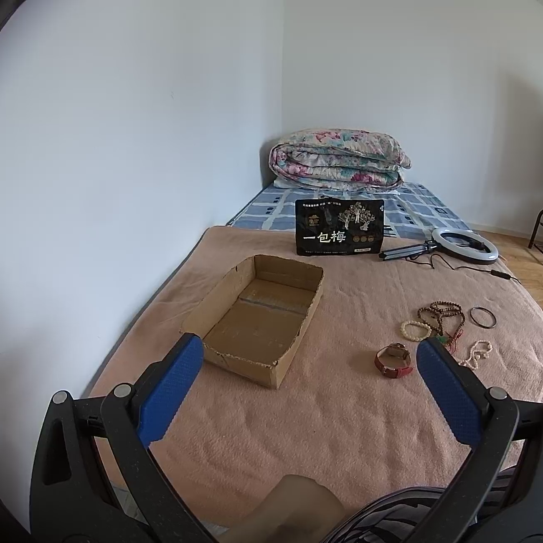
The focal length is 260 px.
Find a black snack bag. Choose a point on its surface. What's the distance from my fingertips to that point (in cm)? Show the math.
Where the fingertips would meet: at (306, 330), depth ≈ 13.1 cm
Black snack bag: at (328, 225), depth ≈ 66.2 cm
Ahead = object depth - fingertip depth = 66.2 - 13.1 = 53.1 cm
Right of the fingertips ≈ 5.5 cm
Down from the fingertips ≈ -13.3 cm
Total distance = √(ahead² + right² + down²) = √(53.1² + 5.5² + (-13.3)²) = 55.0 cm
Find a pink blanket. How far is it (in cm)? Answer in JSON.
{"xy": [356, 430], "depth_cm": 28.6}
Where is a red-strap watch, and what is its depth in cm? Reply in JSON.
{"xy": [395, 349], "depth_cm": 39.0}
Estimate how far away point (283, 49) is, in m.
1.319
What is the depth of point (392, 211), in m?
1.077
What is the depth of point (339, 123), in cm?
156.9
